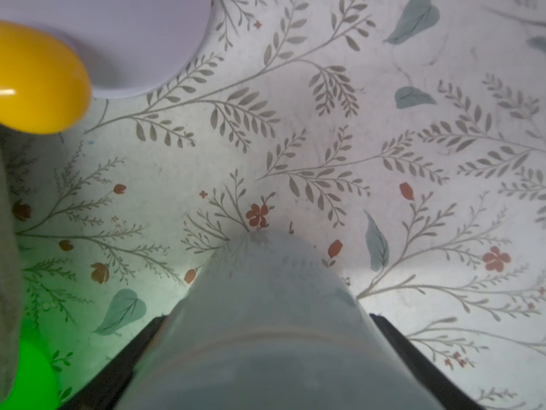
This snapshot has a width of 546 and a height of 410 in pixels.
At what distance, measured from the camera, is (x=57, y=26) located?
0.067 meters

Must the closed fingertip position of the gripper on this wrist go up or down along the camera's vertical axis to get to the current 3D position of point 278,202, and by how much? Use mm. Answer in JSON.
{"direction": "up", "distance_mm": 50}

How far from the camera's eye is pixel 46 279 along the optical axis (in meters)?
0.132

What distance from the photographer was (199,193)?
0.429ft

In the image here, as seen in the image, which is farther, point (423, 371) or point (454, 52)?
point (454, 52)

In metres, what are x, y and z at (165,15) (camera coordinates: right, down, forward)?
(-0.042, -0.069, 0.087)

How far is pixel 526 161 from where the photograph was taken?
5.19 inches

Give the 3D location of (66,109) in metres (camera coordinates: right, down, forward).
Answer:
(-0.068, -0.029, 0.073)

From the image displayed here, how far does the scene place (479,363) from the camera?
0.457ft

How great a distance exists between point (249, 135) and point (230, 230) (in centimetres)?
5.2

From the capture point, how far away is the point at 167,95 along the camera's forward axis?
0.127 meters

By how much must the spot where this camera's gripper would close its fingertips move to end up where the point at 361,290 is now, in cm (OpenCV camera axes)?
(5.3, -0.3, 4.0)

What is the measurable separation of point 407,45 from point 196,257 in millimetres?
163

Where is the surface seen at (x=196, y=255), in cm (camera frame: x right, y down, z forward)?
(-4.5, 2.7, 13.3)

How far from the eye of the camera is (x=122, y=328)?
13.5cm

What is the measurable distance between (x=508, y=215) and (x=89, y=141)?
243mm

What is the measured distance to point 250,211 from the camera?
0.432ft

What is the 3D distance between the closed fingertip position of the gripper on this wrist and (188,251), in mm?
65

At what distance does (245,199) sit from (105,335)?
11.3cm

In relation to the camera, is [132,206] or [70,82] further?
[132,206]

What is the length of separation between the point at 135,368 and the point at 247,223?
8.0 centimetres

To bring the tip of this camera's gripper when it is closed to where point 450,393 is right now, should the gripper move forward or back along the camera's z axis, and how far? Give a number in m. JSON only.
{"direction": "back", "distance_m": 0.036}

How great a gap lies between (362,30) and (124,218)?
0.167m

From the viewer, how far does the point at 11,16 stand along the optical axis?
0.201 feet

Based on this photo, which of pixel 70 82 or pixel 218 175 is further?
pixel 218 175
